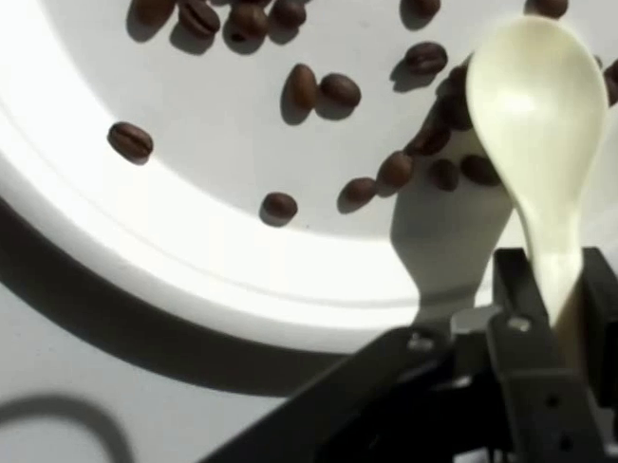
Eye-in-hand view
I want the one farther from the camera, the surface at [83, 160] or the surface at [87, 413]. surface at [87, 413]
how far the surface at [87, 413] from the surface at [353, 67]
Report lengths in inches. 5.3
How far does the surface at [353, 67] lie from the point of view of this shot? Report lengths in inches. 7.1
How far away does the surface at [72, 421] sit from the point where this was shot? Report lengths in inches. 9.1
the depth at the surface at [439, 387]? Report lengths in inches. 4.6
